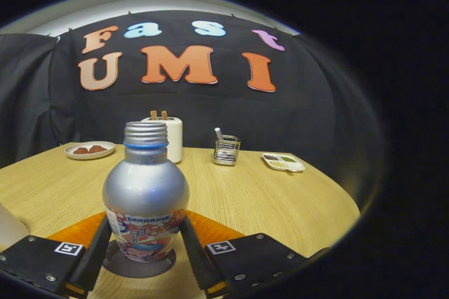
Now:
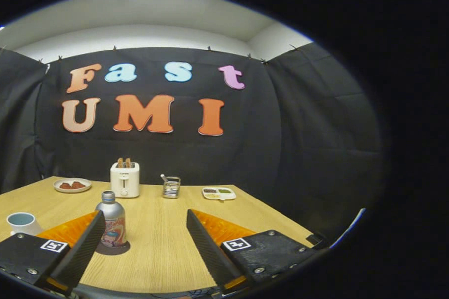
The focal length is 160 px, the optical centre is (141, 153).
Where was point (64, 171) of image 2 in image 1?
[86, 136]
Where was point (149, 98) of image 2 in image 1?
[182, 48]
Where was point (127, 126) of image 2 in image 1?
[158, 77]
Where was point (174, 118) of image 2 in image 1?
[216, 69]
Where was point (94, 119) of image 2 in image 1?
[117, 73]
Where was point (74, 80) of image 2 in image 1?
[88, 42]
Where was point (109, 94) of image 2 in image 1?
[132, 48]
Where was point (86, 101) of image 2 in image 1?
[105, 57]
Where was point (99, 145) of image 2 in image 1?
[126, 101]
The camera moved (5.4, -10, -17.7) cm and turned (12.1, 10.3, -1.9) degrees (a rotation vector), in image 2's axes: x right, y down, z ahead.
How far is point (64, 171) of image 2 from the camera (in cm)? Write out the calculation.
Match in image 1: (86, 136)
Lens distortion: too large to triangulate
Estimated depth: about 110.8 cm
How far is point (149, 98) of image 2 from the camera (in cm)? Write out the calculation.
Match in image 1: (182, 48)
Lens distortion: too large to triangulate
Estimated depth: about 98.1 cm
